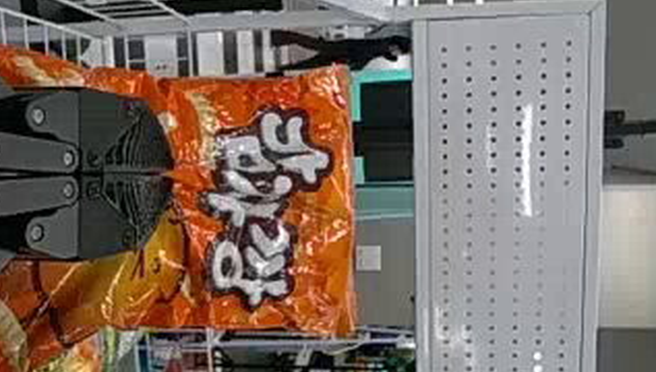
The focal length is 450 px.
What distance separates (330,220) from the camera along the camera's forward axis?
0.257 m

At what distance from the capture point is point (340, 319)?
0.862ft

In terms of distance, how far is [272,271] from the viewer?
25.0 cm

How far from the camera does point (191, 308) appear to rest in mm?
241

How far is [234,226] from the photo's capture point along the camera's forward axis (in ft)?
0.796

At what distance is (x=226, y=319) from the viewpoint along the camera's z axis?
24.6 centimetres

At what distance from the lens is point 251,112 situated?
0.251 metres
